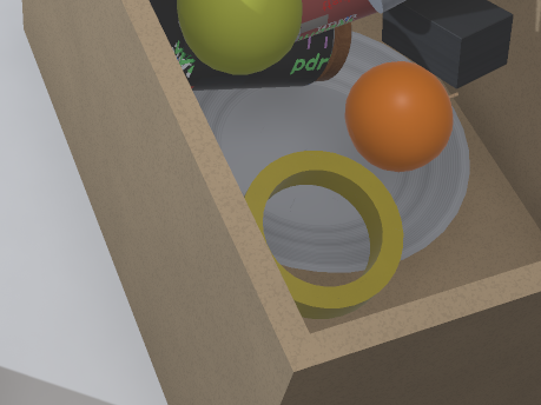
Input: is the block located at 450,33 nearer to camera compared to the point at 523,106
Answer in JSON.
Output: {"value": true}
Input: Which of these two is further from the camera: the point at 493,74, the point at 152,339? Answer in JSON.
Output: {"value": "point at 493,74"}
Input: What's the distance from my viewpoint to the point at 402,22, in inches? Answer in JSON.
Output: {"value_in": 23.5}
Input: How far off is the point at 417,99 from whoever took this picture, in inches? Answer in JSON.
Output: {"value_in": 25.8}
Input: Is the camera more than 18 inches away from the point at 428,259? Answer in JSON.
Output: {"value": true}
